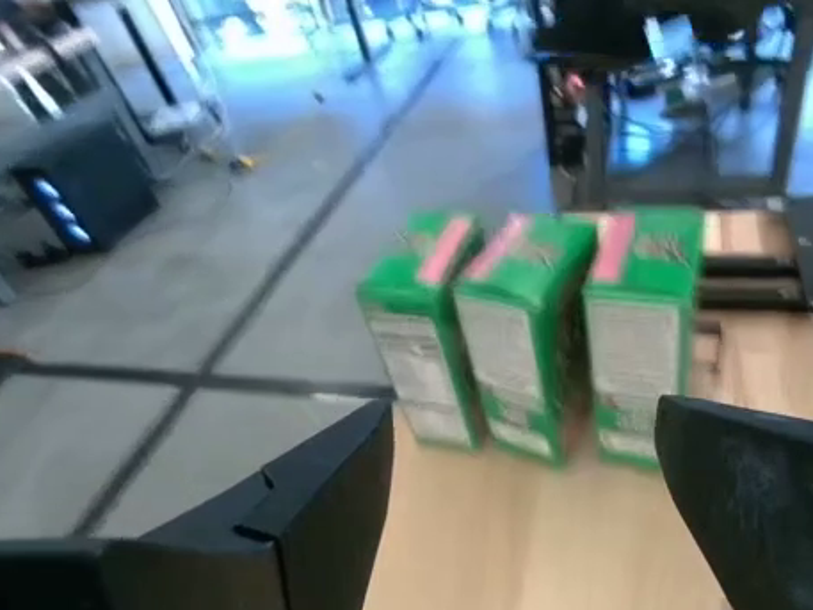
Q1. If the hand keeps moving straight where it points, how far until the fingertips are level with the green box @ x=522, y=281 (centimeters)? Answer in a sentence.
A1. Depth-wise, along the approach, the green box @ x=522, y=281 lies in front of the fingers by 14.9 cm.

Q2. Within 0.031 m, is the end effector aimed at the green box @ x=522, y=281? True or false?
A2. true

